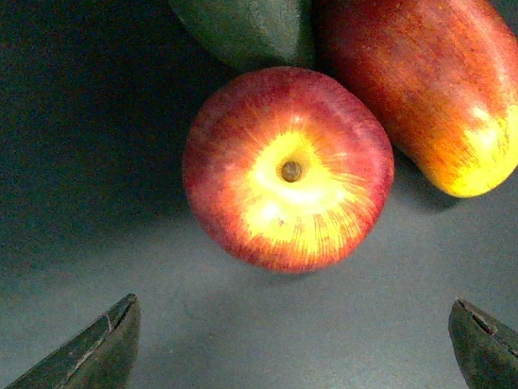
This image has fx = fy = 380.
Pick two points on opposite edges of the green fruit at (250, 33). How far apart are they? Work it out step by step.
Real size ≈ 5.5 cm
Endpoints: (190, 33), (311, 33)
Apparent size = 311 − 190 = 121 px
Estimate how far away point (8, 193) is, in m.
0.193
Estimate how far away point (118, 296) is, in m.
0.192
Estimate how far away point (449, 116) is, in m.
0.144
